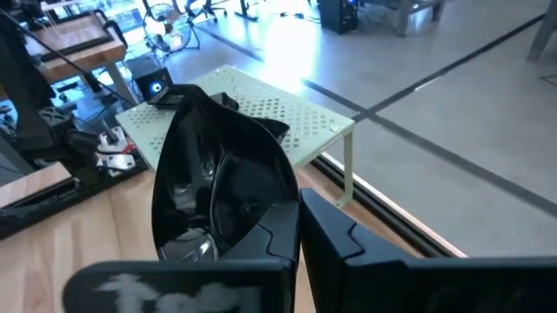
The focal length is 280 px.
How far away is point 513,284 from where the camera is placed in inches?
1.41

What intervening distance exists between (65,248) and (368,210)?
1.651ft

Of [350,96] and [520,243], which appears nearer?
[520,243]

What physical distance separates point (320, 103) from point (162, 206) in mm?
2235

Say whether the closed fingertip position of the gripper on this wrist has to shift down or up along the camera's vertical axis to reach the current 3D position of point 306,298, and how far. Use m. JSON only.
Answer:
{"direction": "down", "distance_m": 0.163}

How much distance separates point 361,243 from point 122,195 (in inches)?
22.97

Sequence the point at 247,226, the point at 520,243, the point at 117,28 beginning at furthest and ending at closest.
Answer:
the point at 117,28
the point at 520,243
the point at 247,226

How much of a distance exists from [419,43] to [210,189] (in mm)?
3317

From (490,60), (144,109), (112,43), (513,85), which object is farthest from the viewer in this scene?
(490,60)

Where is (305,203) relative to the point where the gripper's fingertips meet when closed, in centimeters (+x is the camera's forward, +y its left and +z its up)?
(-1.9, 0.2, 0.3)

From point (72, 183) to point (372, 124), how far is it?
5.937 ft

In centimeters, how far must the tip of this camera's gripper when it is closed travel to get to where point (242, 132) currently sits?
4.4

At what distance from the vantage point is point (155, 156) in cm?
36.9

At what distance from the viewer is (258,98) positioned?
0.449 metres

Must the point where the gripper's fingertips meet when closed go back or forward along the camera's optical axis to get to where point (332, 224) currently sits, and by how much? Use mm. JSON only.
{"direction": "back", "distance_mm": 35}

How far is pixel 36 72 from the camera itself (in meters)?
0.452

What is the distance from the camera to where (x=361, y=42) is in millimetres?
3135

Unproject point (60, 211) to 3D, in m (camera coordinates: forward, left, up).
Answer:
(0.538, 0.416, -0.110)

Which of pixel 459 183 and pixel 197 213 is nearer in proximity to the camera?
pixel 197 213

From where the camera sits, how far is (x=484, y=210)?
4.427 ft

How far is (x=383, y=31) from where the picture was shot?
327.3cm

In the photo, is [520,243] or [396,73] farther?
[396,73]

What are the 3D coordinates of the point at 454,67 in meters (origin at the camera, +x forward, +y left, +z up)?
(2.402, -1.526, 0.751)

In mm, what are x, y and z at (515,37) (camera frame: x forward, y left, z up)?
(2633, -2250, 1103)

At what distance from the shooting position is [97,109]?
8.551 feet

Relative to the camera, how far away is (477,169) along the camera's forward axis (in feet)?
5.052

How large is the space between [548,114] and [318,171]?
211.3 cm
